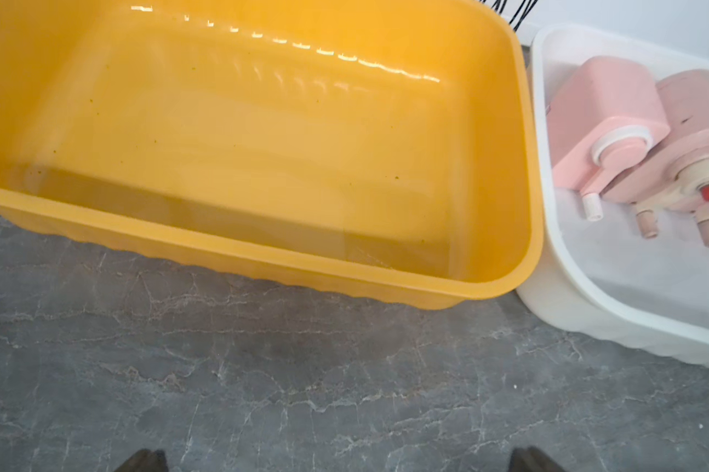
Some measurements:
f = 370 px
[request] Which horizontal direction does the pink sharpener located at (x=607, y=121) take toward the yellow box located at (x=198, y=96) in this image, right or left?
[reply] left
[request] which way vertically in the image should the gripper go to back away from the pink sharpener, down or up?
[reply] down
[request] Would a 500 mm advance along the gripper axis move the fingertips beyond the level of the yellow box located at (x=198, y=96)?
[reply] Yes
